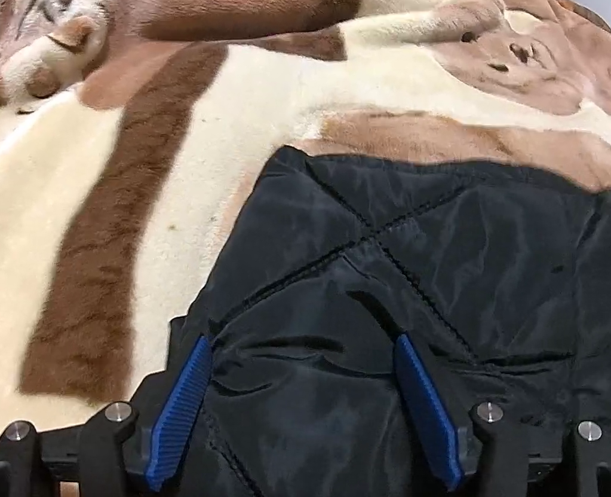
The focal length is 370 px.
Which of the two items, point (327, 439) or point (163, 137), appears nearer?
point (327, 439)

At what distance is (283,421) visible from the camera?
10.2 cm

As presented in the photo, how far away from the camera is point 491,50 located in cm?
38.3

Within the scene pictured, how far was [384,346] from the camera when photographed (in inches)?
4.69

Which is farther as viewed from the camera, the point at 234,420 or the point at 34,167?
the point at 34,167

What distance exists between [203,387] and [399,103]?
271 millimetres

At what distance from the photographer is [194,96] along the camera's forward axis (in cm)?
26.7

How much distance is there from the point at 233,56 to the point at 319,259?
0.267m

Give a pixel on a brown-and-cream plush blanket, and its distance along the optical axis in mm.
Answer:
[125, 130], 241 mm

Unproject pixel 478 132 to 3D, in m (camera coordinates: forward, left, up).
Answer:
(0.269, -0.143, 0.095)

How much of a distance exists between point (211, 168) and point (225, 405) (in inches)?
6.32

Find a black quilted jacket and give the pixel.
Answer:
(513,263)

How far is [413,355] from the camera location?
10.0cm

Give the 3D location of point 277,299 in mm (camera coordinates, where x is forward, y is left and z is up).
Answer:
(126, 10, -18)

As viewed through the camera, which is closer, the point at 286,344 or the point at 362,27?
the point at 286,344

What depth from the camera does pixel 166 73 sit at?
0.953ft

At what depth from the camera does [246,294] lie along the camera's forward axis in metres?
0.127

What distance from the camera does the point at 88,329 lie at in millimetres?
161

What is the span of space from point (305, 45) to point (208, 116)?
0.161m
